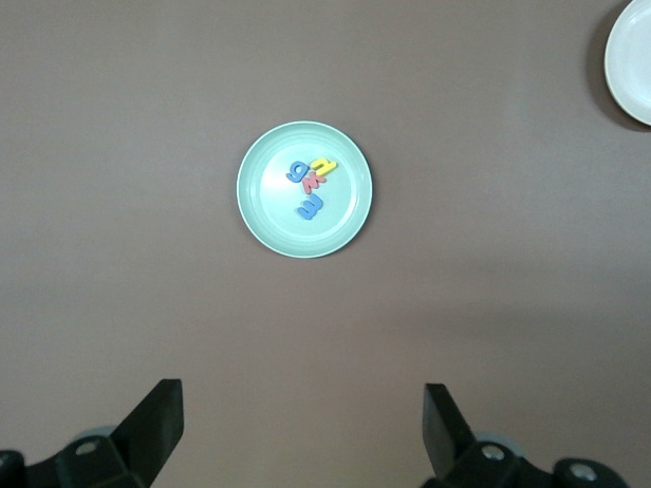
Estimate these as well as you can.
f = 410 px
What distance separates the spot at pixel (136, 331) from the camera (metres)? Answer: Roughly 0.667 metres.
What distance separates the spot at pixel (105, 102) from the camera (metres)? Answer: Roughly 0.634 metres.
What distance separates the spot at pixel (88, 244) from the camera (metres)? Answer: Roughly 0.658 metres.
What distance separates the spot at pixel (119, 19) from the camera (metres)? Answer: Roughly 0.621 metres.
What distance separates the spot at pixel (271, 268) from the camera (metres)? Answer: Roughly 0.644 metres.
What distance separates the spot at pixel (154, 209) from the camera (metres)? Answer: Roughly 0.646 metres.
